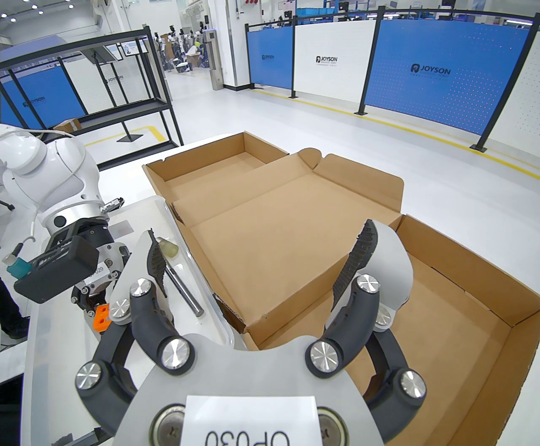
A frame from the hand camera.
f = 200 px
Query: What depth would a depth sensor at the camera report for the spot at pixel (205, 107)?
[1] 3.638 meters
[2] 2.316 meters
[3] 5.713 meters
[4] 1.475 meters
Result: [1] 3.638 meters
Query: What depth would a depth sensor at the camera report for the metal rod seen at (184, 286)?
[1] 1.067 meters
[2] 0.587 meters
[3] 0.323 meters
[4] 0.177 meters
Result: [3] 0.323 meters
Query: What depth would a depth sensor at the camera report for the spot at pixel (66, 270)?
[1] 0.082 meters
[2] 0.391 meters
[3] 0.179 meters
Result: [3] 0.179 meters
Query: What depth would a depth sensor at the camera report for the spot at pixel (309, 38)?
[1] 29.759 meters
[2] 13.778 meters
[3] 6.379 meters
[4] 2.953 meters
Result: [4] 2.953 meters
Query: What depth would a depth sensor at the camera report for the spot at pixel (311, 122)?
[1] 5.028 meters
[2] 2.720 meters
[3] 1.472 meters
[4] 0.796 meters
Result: [2] 2.720 meters
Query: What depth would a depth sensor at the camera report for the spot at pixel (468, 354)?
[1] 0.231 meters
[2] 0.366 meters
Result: [1] 0.231 meters
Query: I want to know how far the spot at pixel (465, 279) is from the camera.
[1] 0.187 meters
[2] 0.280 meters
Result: [2] 0.280 meters
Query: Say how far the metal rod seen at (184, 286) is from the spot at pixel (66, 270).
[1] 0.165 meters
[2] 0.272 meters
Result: [1] 0.165 meters
